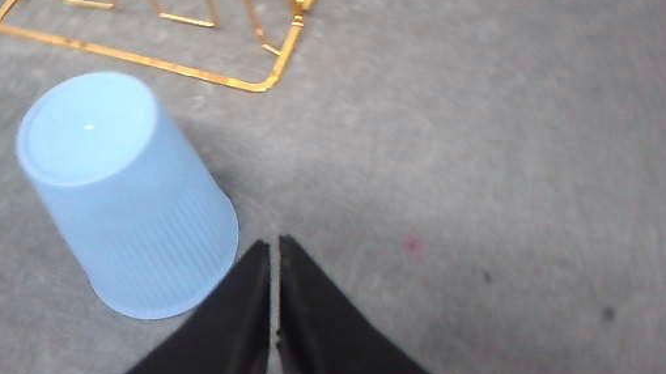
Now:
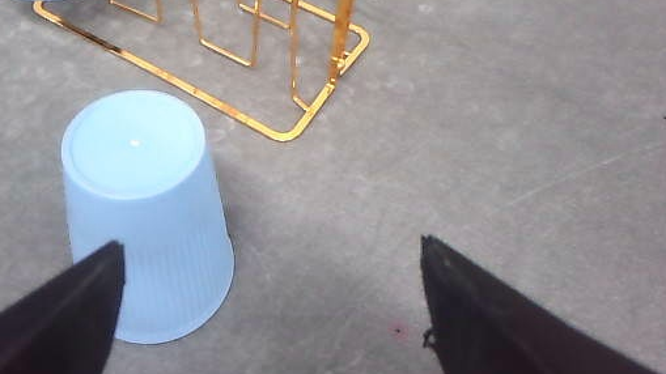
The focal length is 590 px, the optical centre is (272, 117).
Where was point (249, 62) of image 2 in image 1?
[212, 22]
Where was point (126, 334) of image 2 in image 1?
[145, 312]
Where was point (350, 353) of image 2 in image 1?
[367, 278]
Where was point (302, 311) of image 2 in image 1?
[313, 250]
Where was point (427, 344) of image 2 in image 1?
[442, 252]
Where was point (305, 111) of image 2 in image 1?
[278, 56]
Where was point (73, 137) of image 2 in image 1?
[28, 135]
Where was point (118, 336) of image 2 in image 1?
[135, 316]
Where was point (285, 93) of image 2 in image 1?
[255, 43]
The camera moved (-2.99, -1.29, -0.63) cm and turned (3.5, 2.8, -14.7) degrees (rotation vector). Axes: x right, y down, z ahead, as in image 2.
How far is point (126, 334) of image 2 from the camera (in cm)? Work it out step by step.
In image 1: (145, 312)
Lens distortion: small
With the camera's turn undone = (145, 312) rotated by (-3.5, -2.8, 14.7) degrees = (60, 311)
Disparity in x = 60 - 126 = -66 px
Pixels from centre = 60 - 272 = -212 px
Depth = (focal length · move right - pixels from centre · move ahead) / disparity = (590 · (-2.99) - (-212) · (-0.63)) / (-66) = (-1764.1 - 133.56) / (-66) = -1897.66 / (-66) = 28.8 cm
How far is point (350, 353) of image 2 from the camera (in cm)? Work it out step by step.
In image 1: (367, 278)
Lens distortion: small
With the camera's turn undone = (367, 278) rotated by (-3.5, -2.8, 14.7) degrees = (290, 332)
Disparity in x = 290 - 350 = -60 px
Pixels from centre = 290 - 272 = 18 px
Depth = (focal length · move right - pixels from centre · move ahead) / disparity = (590 · (-2.99) - 18 · (-0.63)) / (-60) = (-1764.1 - (-11.34)) / (-60) = -1752.76 / (-60) = 29.2 cm
